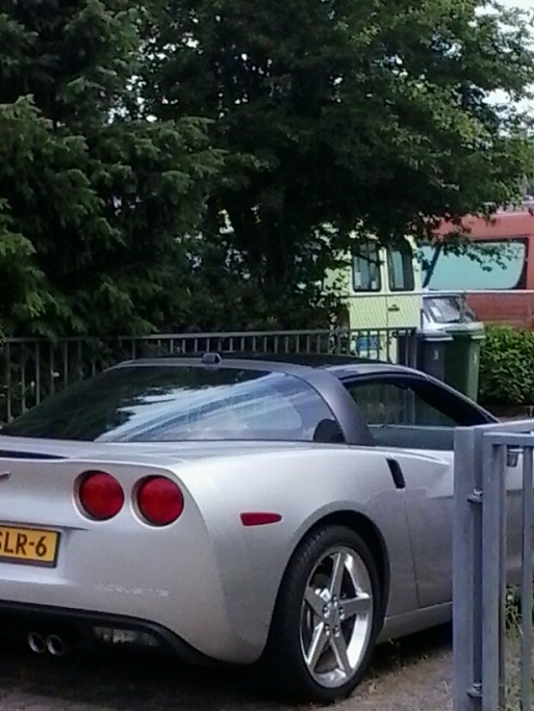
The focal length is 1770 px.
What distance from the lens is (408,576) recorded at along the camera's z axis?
290 inches

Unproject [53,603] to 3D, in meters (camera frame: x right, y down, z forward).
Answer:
(-0.79, 0.92, 6.51)

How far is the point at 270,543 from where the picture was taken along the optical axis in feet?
21.4

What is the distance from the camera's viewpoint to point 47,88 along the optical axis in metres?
14.1

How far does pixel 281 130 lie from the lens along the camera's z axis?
54.2ft

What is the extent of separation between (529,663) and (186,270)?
10.2 meters

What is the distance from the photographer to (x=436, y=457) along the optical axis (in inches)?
300

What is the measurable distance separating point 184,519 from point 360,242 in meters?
12.1

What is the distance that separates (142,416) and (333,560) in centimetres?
99

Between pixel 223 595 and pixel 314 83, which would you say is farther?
pixel 314 83

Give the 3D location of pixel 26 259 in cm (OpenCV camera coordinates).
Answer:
(-181, -72, 1347)

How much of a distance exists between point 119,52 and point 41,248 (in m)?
1.66

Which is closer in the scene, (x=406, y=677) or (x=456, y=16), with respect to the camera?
(x=406, y=677)

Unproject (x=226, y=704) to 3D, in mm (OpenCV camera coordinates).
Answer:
(-160, 1376, 6906)

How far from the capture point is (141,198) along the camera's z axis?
14.4 m

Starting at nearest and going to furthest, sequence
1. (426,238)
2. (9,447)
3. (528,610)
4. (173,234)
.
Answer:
(528,610), (9,447), (173,234), (426,238)

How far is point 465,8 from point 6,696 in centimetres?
1115

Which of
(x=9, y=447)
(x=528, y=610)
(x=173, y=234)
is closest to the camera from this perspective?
(x=528, y=610)

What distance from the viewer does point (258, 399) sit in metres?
7.39

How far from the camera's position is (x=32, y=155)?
13303mm

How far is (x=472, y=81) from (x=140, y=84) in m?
3.50

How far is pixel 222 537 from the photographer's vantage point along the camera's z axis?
20.8ft
